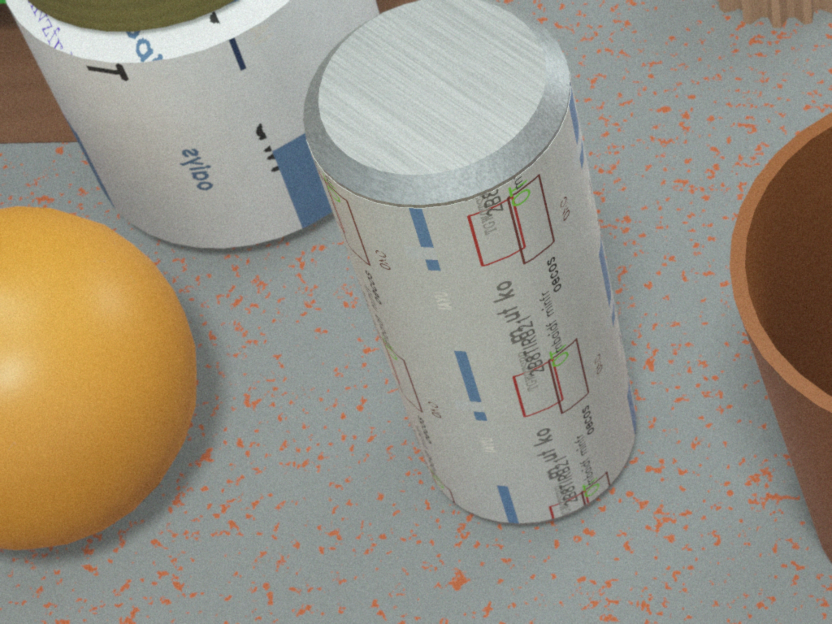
the can seen at [478, 251] depth value (cm): 39.7
the can seen at [478, 251] → point [274, 220] length (cm): 15.2
line length point [166, 48] to point [199, 413] (cm): 9.8
depth reading for point [136, 210] (cm): 54.8
point [274, 220] depth value (cm): 54.1
point [166, 48] depth estimate (cm): 48.6
